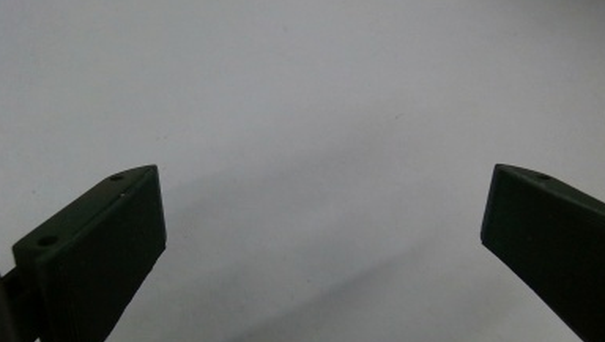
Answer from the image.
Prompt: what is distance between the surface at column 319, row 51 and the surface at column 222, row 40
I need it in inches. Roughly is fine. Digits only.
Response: 2

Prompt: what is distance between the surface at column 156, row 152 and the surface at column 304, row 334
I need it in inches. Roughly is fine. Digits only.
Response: 4

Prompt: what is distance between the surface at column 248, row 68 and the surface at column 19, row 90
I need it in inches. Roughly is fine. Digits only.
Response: 4

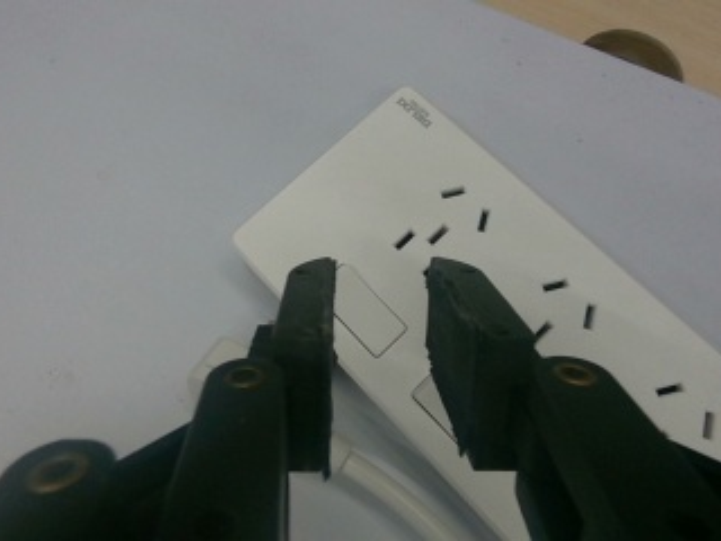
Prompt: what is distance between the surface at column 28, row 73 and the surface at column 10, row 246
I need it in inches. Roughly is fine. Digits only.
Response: 3

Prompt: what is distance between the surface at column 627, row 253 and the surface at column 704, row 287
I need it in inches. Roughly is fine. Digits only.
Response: 1

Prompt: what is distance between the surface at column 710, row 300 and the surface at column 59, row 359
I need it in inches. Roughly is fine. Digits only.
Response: 9

